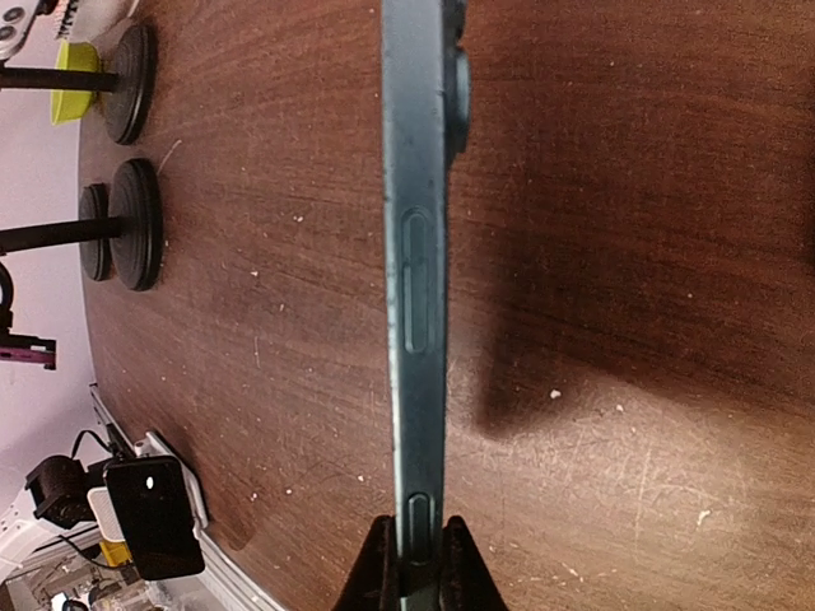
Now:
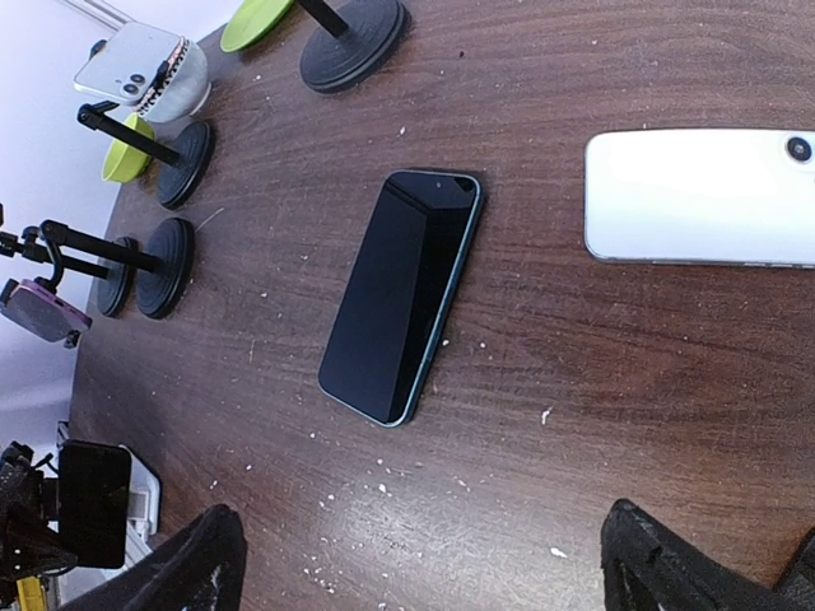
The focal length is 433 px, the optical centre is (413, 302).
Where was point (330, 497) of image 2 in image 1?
hidden
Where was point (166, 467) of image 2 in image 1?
[199, 464]
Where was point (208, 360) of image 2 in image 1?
[209, 353]
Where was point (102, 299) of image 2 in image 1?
[88, 264]
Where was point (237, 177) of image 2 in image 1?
[189, 93]
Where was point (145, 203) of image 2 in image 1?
[104, 138]
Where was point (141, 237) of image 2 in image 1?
[107, 181]
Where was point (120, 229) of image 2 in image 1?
[88, 173]
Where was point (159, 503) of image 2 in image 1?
[203, 499]
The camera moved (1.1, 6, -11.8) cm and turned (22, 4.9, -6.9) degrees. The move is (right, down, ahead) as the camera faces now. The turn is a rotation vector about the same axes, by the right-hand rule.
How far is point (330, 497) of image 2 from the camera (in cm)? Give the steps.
In image 1: hidden, so can't triangulate
Depth by eye ≈ 24.7 cm
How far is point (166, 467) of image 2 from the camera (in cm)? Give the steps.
In image 1: (199, 464)
Lens distortion: too large to triangulate
Depth by eye ≈ 35.1 cm
